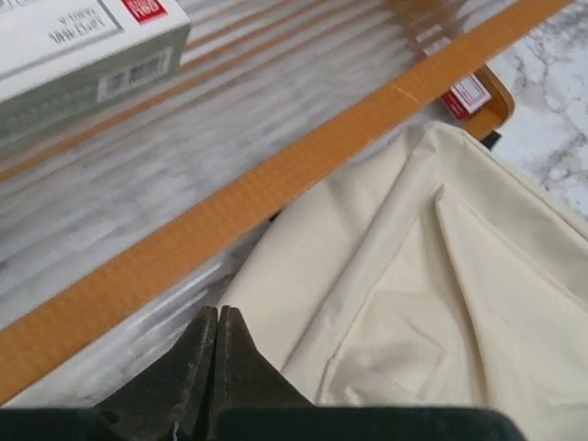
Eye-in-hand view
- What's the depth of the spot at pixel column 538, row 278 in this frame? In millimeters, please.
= 384
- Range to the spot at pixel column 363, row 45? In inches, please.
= 18.9
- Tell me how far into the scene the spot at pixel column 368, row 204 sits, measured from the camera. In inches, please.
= 13.3
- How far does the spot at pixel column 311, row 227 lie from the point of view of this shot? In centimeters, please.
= 33.4
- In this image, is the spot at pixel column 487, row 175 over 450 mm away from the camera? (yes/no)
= No
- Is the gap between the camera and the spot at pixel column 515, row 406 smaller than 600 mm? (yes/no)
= Yes
